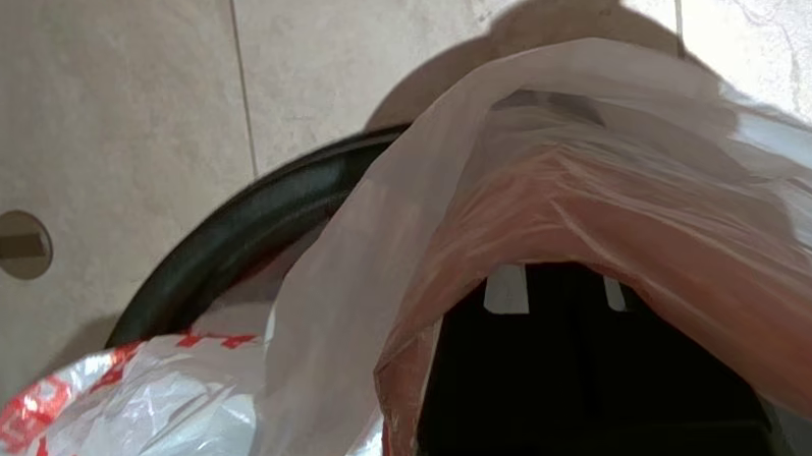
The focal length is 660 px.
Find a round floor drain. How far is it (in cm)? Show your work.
Position in the image: (20, 237)
Edge pixels: (20, 211), (20, 278)
Size in the image = 278 - 211 = 67 px
Physical size ≈ 5.7 cm
Distance from the camera = focal length * physical size / size in the image = 660 * 5.7 / 67 = 56.1 cm
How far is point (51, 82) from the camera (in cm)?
50.4
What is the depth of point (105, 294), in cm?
52.8
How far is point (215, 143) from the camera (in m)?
0.485
